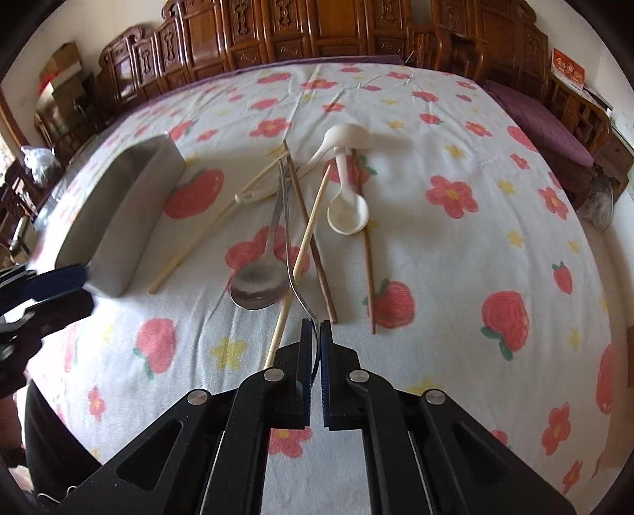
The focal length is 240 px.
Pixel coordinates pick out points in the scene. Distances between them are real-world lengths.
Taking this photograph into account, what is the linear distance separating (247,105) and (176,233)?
28.4cm

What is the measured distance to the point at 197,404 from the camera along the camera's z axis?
0.06 m

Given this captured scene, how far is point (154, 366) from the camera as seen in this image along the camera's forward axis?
0.500 ft

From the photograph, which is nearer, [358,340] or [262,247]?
[358,340]

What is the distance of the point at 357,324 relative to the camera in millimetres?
155

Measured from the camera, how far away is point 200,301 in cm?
17.6

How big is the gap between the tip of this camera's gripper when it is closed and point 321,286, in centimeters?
4.7

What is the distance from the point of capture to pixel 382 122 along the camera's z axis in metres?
0.27

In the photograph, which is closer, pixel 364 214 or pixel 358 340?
pixel 358 340

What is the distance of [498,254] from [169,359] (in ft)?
0.92

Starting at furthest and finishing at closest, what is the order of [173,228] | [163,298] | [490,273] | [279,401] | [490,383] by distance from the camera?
1. [173,228]
2. [163,298]
3. [490,273]
4. [490,383]
5. [279,401]

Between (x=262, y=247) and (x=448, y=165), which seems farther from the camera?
(x=448, y=165)

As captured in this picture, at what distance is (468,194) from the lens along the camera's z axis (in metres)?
0.20

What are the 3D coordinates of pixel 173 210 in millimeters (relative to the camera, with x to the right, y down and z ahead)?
(-158, -63, 233)

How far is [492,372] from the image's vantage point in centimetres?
12.4

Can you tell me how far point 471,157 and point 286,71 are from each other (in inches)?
18.25

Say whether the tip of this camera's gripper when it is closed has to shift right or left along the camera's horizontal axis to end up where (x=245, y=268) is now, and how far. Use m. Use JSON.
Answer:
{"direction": "left", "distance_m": 0.053}

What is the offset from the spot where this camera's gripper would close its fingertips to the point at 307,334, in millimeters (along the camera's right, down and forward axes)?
(-5, -6, -22)

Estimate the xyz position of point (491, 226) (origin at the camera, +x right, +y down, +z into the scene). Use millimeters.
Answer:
(160, -38, 179)

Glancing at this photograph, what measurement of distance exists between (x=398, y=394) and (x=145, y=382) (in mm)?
189

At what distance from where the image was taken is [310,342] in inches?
3.99

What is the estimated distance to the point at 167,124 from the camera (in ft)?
1.25

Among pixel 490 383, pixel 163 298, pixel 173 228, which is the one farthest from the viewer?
pixel 173 228

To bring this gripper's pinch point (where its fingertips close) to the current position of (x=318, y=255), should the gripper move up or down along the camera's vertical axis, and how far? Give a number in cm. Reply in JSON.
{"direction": "up", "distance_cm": 4.5}

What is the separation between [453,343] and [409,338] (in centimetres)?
3.2

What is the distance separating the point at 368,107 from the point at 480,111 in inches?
8.57

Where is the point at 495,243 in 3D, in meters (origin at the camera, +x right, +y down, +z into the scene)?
(0.157, -0.021, 0.170)
